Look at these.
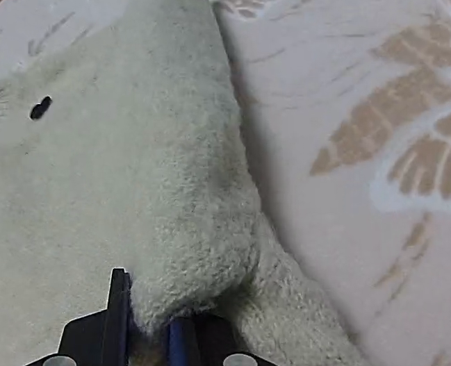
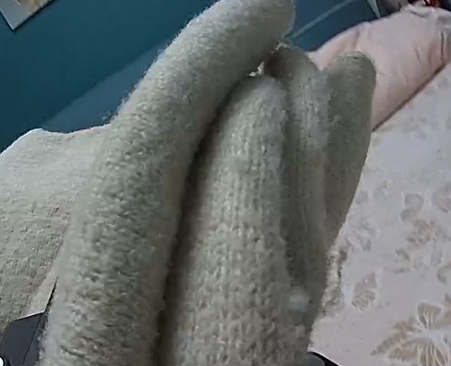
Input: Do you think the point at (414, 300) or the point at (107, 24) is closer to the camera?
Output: The point at (414, 300)
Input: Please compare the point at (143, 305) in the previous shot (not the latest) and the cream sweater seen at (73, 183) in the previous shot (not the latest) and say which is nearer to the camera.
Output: The point at (143, 305) in the previous shot (not the latest)
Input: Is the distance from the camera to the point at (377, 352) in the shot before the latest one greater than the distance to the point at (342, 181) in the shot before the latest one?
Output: No
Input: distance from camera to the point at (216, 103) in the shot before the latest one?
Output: 15.4 centimeters
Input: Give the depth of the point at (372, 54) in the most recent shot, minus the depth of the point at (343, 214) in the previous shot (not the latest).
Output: 128.4 centimeters
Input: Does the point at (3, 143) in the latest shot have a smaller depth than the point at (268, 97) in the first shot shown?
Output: No
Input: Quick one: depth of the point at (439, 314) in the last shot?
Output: 54.6 centimeters
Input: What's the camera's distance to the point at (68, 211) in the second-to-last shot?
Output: 20.0 centimeters
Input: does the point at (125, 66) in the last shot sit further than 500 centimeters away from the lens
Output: No
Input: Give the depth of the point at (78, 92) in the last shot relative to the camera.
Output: 213.3 centimeters
